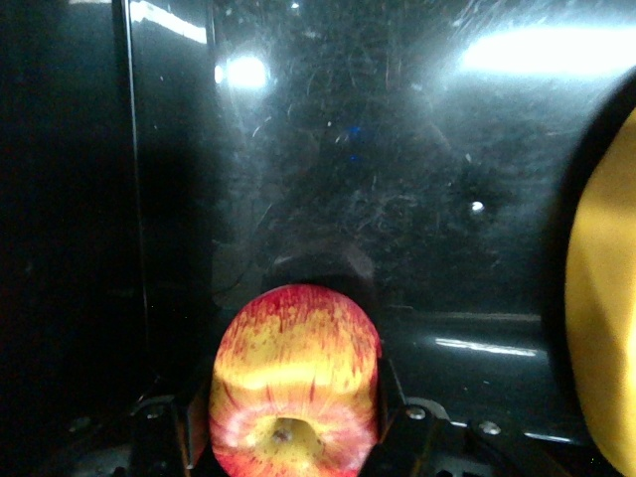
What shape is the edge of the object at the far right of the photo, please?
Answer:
Its visible edge is a smooth curve that bulges out to the left.
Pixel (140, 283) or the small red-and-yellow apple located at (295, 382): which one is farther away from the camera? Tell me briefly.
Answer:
It would be pixel (140, 283).
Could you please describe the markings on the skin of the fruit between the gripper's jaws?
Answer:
Red streaks and speckles over yellow
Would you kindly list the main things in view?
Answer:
An apple, a curved yellow object, black gripper jaws and a shiny dark surface
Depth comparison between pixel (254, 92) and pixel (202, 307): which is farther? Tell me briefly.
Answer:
pixel (202, 307)
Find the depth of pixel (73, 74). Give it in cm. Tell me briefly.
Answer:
Somewhere near 13.4 centimetres.
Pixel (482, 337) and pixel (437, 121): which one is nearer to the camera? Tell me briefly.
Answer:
Pretty sure it's pixel (437, 121).
